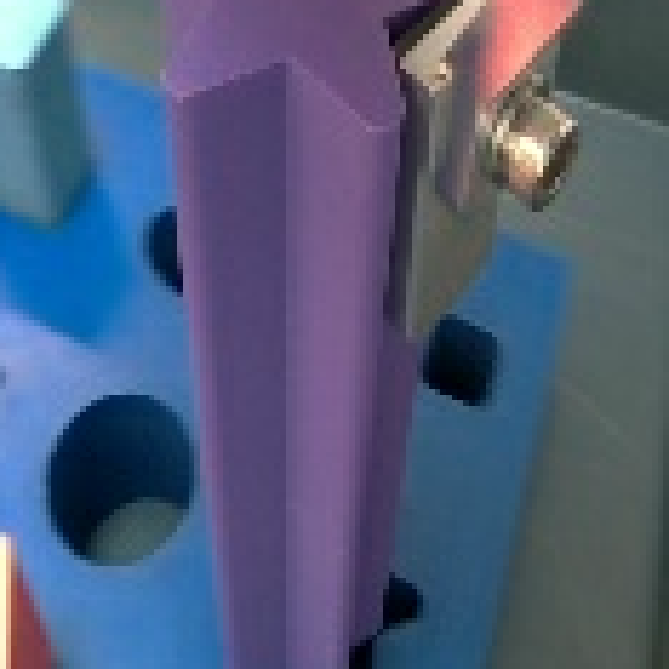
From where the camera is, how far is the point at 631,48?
0.39 metres

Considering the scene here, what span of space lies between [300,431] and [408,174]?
5.0 cm

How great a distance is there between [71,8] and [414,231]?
0.34 m

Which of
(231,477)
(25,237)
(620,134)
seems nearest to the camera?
(231,477)

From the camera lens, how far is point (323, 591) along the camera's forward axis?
182 millimetres

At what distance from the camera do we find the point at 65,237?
0.29 metres

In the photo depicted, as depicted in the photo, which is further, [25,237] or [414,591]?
[25,237]

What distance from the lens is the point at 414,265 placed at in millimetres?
127

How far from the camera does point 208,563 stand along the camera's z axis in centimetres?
24.1

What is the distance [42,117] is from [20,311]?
0.05 metres

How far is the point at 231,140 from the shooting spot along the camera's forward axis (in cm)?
11.8

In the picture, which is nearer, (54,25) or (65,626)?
(65,626)

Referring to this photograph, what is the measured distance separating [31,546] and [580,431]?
0.629ft

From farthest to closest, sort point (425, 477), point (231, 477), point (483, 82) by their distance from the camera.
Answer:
point (425, 477)
point (231, 477)
point (483, 82)

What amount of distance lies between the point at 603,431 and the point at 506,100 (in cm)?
23.1

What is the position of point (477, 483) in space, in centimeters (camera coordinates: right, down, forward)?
(4.1, 3.2, 25.6)

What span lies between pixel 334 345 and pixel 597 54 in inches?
11.56

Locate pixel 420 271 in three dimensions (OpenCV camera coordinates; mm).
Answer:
(12, -7, 128)

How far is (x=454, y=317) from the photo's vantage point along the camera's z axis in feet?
0.93

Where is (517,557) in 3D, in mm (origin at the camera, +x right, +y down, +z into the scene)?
(61, 56, 300)

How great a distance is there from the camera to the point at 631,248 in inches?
14.34

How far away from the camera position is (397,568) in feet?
0.80

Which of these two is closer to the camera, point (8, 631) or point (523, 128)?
point (523, 128)
